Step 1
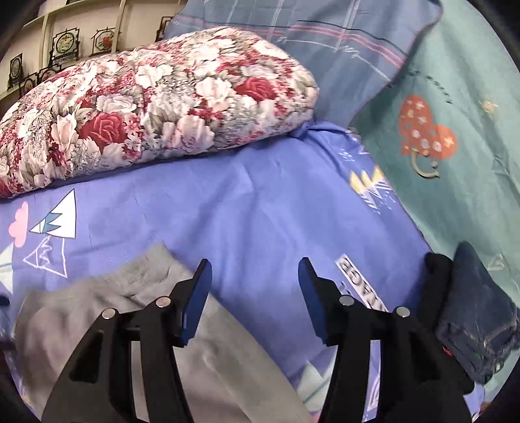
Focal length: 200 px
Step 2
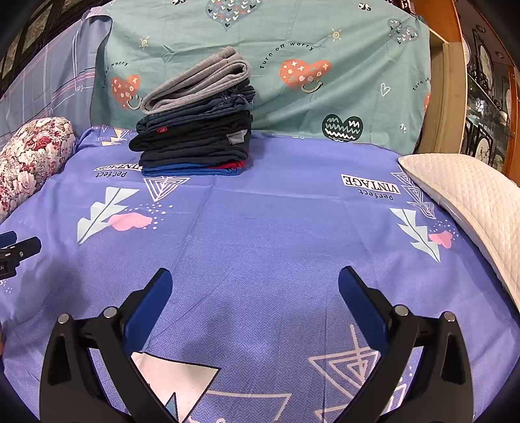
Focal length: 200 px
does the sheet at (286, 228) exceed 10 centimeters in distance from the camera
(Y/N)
Y
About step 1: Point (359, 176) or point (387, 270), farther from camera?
point (359, 176)
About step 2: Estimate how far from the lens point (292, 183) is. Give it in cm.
39.4 centimeters
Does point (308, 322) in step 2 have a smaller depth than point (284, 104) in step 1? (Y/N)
Y
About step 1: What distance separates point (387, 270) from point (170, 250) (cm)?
35.5 centimeters
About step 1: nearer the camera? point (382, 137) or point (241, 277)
point (241, 277)
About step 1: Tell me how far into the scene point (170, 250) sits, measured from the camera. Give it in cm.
24.5 centimeters
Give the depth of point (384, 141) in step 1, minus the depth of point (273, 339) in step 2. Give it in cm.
24.2 centimeters
